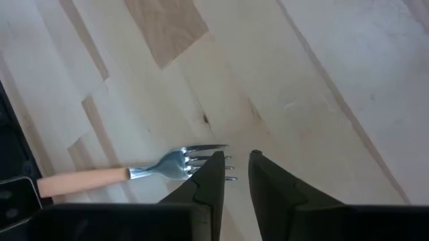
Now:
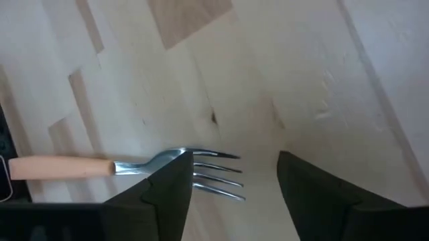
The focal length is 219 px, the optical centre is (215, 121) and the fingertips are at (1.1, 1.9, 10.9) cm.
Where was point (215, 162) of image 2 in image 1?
[211, 152]
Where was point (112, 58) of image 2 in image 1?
[117, 82]
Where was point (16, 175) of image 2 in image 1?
[44, 193]
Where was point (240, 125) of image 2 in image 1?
[227, 121]
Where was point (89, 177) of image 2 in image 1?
[108, 184]
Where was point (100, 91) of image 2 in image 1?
[110, 110]
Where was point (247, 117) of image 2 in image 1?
[231, 115]
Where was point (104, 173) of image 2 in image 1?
[121, 179]
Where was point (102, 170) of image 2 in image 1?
[119, 177]
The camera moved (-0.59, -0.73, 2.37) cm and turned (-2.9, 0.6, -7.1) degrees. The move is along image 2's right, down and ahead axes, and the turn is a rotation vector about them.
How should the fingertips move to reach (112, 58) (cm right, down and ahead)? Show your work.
Same point in image 1: (117, 82)
Lens distortion: small
Without the rotation = (117, 82) rotated by (2.9, -0.6, 7.1) degrees = (119, 58)
Disparity in x = 119 - 112 = 7 px, too small to triangulate
Depth by eye ~ 13.0 cm
Right of the camera = (x - centre x) * depth / focal length = (112 - 215) * 13.0 / 219 = -6.1 cm
Down from the camera = (y - centre y) * depth / focal length = (58 - 121) * 13.0 / 219 = -3.7 cm
Offset = (right, down, depth) - fingertips = (-6.1, -3.7, 13.0) - (1.1, 1.9, 10.9) = (-7.2, -5.6, 2.1) cm
If I closed now, would that point be between the fingertips? no
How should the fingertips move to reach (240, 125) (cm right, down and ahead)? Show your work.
Same point in image 1: (227, 121)
Lens distortion: small
Without the rotation = (227, 121) rotated by (2.9, -0.6, 7.1) degrees = (225, 111)
Disparity in x = 225 - 240 = -15 px
Pixels from centre = 225 - 215 = 10 px
Depth = (focal length * move right - pixels from centre * move ahead) / disparity = (219 * (-0.59) - 10 * 2.37) / (-15) = (-129.21 - 23.7) / (-15) = -152.91 / (-15) = 10.2 cm
Right of the camera = (x - centre x) * depth / focal length = (240 - 215) * 10.2 / 219 = 1.2 cm
Down from the camera = (y - centre y) * depth / focal length = (125 - 121) * 10.2 / 219 = 0.2 cm
Offset = (right, down, depth) - fingertips = (1.2, 0.2, 10.2) - (1.1, 1.9, 10.9) = (0.1, -1.7, -0.7) cm
If I closed now, would that point be between the fingertips? no
